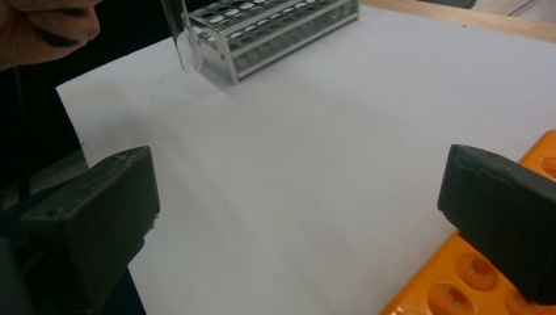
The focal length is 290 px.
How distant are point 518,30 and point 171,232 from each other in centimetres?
51.9

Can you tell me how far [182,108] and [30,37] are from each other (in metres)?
0.16

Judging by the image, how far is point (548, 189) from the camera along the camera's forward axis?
0.199 ft

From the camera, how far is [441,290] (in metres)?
0.13

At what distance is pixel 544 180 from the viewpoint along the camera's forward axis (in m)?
0.06

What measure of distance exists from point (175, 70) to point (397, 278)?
41.1cm

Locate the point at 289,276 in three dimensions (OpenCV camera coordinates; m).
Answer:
(0.009, 0.082, 0.197)

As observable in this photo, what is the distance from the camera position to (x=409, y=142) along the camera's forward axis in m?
0.26

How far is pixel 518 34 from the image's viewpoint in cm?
39.1

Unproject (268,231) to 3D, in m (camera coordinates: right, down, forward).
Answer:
(-0.007, 0.058, 0.224)

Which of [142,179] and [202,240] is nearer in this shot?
[142,179]

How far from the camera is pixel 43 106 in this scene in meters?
1.11

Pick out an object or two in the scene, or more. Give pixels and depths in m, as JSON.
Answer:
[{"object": "metal rack", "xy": [276, 29], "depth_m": 0.384}]

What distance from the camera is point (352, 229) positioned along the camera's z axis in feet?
0.70

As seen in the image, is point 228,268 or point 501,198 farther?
point 228,268

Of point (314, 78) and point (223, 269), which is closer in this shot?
point (223, 269)

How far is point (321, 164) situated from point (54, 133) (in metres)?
1.35

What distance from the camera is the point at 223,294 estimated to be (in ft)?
0.64
